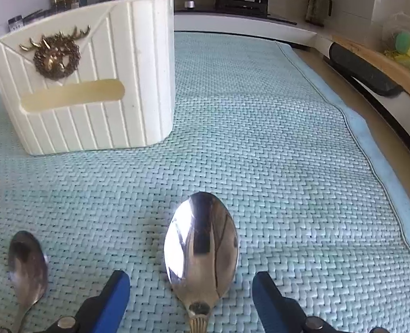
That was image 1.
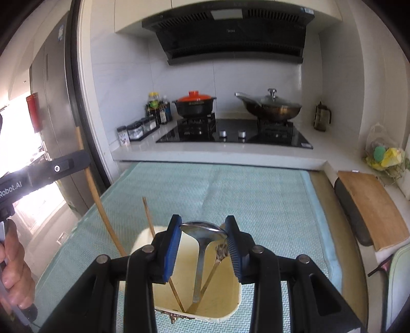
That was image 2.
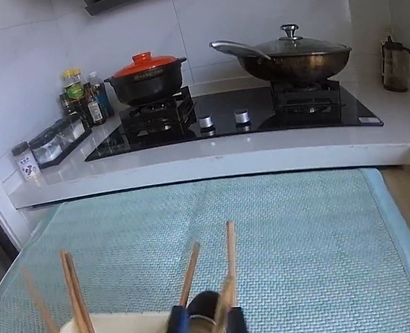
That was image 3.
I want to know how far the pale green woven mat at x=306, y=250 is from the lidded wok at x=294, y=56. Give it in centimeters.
~45.6 cm

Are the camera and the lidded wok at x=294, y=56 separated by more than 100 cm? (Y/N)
N

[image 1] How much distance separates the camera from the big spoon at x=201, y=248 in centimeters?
~10.9 cm

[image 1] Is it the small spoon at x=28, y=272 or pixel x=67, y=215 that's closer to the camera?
the small spoon at x=28, y=272

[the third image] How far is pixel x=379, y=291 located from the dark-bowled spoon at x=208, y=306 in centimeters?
~25.5 cm

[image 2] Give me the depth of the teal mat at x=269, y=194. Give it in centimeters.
~45.4 cm

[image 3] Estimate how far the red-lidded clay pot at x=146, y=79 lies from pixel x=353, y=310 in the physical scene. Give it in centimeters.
~72.3 cm

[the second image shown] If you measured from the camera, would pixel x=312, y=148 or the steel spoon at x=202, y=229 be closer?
the steel spoon at x=202, y=229

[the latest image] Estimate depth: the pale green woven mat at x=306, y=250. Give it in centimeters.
~39.4 cm

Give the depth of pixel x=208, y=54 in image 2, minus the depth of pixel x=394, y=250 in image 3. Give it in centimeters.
40.2 cm

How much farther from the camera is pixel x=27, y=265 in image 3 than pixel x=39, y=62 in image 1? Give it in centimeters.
36.7 cm

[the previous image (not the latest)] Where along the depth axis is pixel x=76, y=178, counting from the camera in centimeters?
~93.2 cm

